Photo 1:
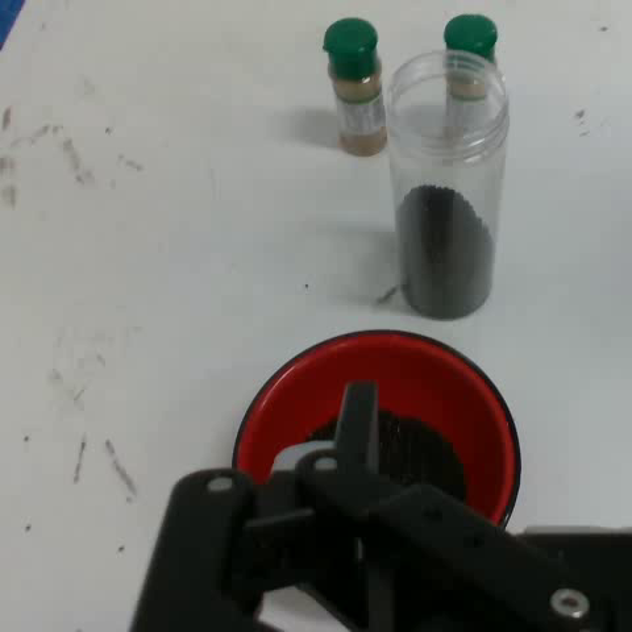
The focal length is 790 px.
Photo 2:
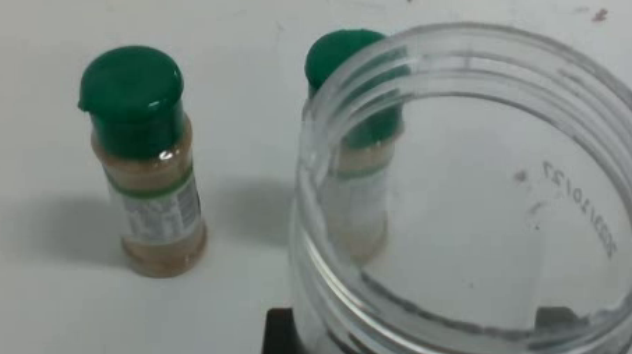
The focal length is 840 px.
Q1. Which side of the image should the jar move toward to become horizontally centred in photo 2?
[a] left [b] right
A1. [b]

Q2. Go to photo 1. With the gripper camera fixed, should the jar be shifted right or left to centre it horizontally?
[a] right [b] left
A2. [b]

